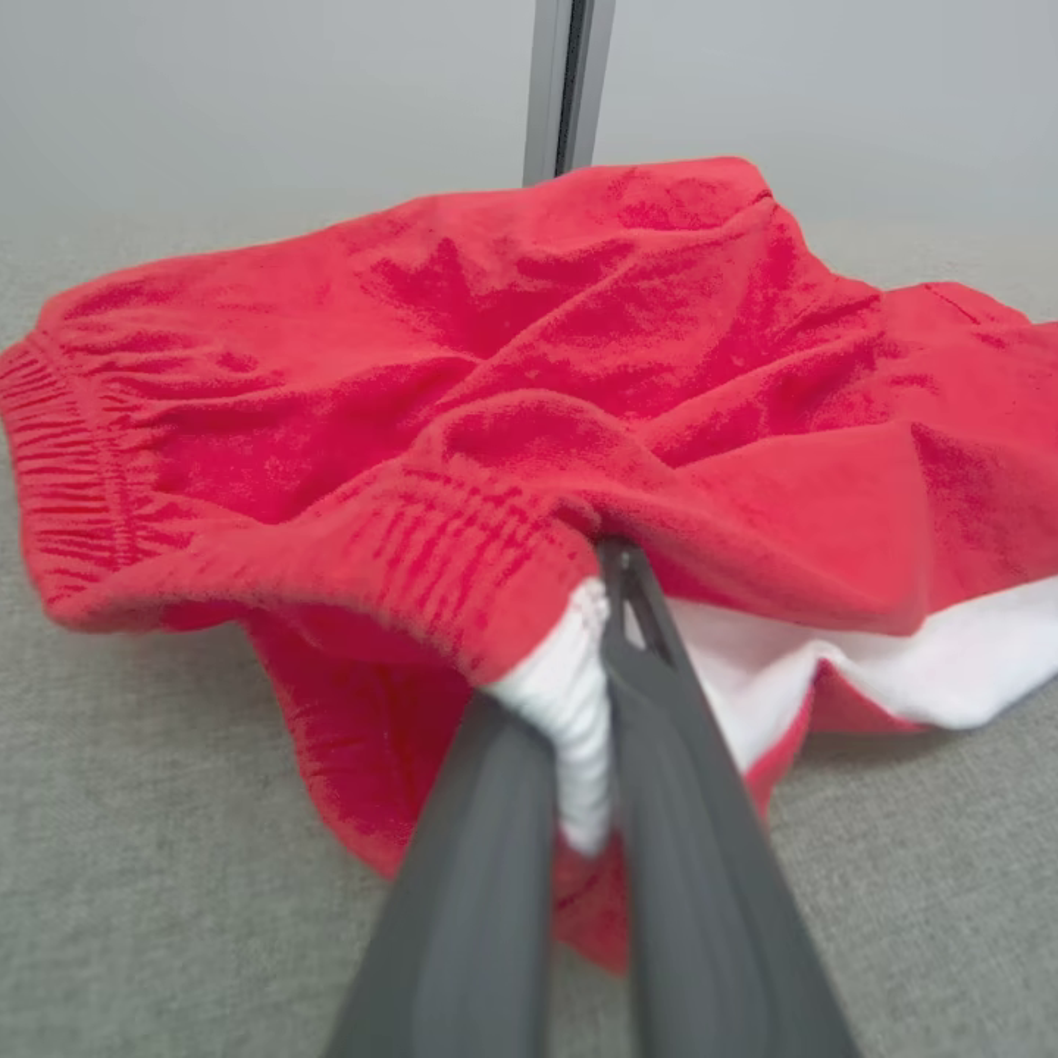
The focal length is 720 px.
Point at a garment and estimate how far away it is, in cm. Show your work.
Location: (347, 416)
Edge pixels: (2, 355), (1046, 677)
Size in the image = √((1046 - 2)² + (677 - 355)²) = 1093 px
Actual size ≈ 26.0 cm
Depth = focal length × actual size / size in the image = 720 × 26.0 / 1093 = 17.1 cm
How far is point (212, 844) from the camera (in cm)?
12.3
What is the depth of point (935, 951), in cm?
13.1
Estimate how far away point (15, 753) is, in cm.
12.7
